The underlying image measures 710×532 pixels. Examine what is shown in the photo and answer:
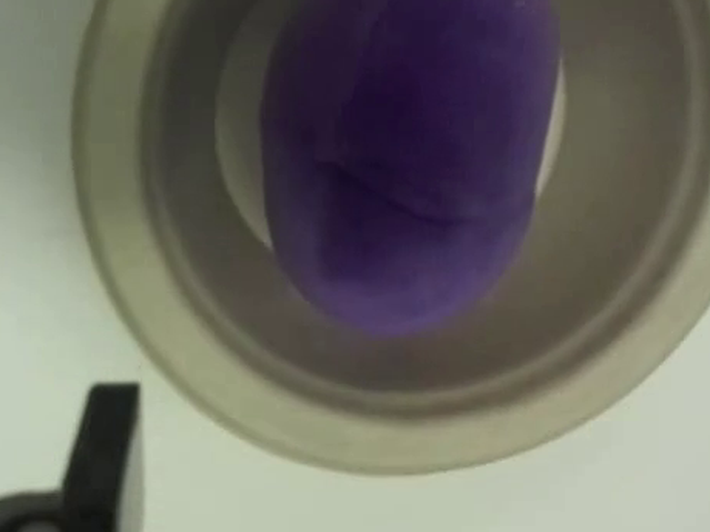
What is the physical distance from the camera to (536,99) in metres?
0.21

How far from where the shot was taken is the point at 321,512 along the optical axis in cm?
30.9

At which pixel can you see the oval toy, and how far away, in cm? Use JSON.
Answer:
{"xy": [414, 116], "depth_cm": 20.4}

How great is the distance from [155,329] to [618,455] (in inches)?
5.63

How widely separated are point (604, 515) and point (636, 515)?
0.39 inches

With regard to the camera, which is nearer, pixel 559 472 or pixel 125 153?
pixel 125 153

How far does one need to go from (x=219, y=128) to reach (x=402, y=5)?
7.4 centimetres

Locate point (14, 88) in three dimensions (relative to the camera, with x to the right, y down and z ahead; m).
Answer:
(-0.079, -0.041, 0.257)

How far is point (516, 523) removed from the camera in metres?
0.33

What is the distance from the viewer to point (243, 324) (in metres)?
0.27

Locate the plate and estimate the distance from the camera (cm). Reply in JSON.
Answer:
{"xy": [110, 127], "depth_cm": 24.4}

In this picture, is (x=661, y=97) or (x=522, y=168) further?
(x=661, y=97)

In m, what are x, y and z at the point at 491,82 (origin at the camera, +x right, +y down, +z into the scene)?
(0.024, -0.033, 0.205)

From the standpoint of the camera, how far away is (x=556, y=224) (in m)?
0.28

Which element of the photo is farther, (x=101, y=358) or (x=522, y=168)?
(x=101, y=358)

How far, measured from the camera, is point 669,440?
0.33m

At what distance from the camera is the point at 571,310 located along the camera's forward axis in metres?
0.28

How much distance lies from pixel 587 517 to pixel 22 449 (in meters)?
0.16

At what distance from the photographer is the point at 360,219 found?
0.691 feet
